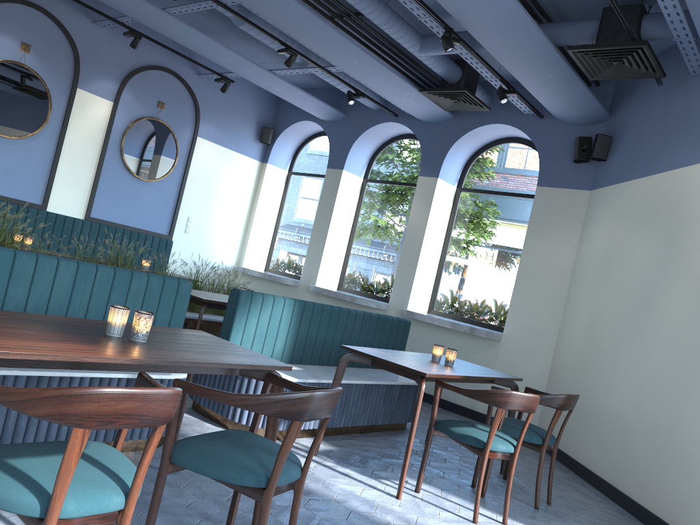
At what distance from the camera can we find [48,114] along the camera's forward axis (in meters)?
7.09

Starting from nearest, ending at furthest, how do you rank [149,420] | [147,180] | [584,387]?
1. [149,420]
2. [584,387]
3. [147,180]

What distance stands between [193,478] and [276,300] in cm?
160

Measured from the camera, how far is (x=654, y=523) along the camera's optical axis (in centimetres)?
416

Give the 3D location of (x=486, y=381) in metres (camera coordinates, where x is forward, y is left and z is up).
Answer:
(4.59, -1.03, -0.90)

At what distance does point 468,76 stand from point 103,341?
549cm

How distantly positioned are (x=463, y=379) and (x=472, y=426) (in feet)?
1.96

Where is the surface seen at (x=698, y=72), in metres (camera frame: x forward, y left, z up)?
(4.93, -2.83, 1.54)

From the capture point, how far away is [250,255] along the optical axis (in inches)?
380

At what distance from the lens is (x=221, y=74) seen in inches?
322

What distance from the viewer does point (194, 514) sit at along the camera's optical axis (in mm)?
2742

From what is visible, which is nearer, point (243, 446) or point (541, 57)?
point (243, 446)

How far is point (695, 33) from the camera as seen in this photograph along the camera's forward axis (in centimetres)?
442

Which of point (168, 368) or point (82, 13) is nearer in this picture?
point (168, 368)

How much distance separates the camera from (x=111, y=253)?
5796 millimetres

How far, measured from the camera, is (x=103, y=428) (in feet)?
5.09

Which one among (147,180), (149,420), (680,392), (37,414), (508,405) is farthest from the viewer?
(147,180)

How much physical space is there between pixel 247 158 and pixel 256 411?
7.76 meters

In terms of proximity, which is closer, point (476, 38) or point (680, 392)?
point (680, 392)

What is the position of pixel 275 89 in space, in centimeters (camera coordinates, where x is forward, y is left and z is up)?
(793, 97, 226)

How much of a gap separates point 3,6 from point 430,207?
5296 mm

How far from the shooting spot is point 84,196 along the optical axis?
7.59m

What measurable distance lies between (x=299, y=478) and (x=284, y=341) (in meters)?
2.33
